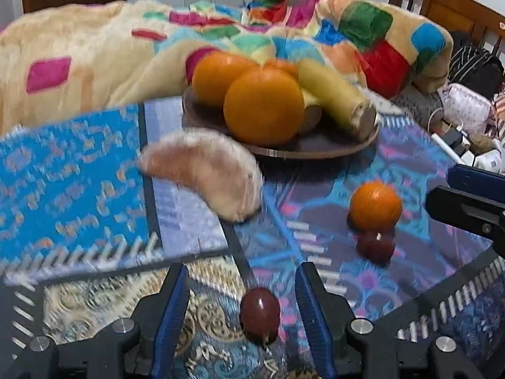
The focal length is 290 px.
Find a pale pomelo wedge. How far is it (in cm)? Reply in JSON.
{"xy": [209, 174], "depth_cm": 19.9}
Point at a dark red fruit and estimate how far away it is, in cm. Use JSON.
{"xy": [259, 312], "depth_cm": 13.1}
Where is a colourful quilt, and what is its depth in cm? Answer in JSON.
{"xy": [242, 32], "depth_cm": 61.1}
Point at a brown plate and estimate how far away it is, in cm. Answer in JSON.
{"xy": [318, 143], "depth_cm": 25.1}
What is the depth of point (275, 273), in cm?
16.3
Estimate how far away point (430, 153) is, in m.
0.274
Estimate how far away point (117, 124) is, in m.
0.264
